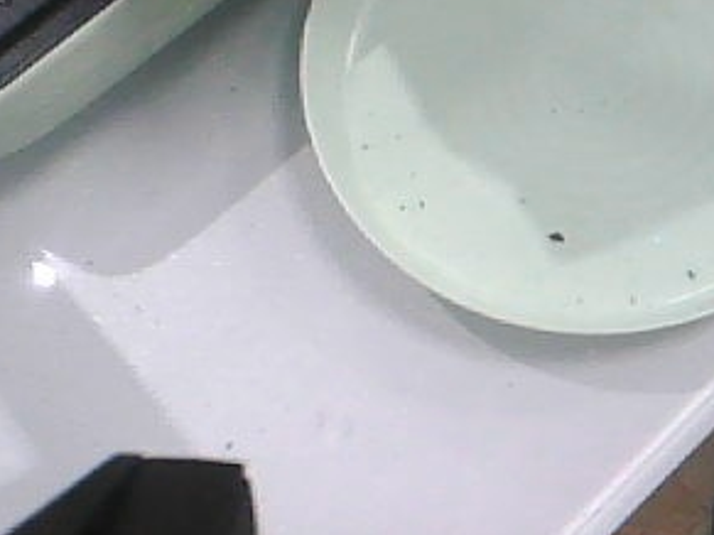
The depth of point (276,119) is 401 millimetres.
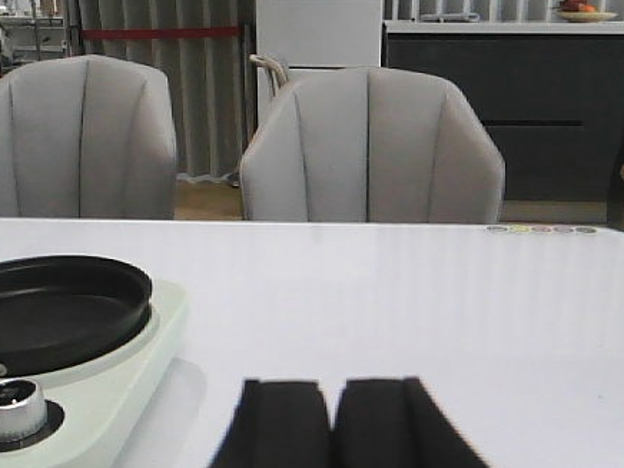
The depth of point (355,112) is 1385 millimetres.
